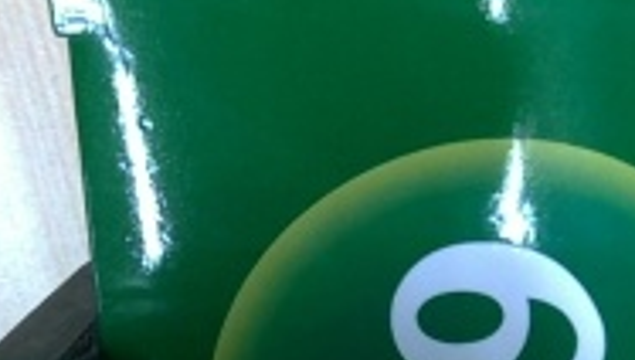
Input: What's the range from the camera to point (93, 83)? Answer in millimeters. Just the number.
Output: 71
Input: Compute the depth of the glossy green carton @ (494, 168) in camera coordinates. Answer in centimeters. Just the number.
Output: 6.7
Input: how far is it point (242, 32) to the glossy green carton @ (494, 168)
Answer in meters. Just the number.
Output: 0.026
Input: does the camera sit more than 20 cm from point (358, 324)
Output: No
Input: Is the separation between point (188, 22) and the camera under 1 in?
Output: No
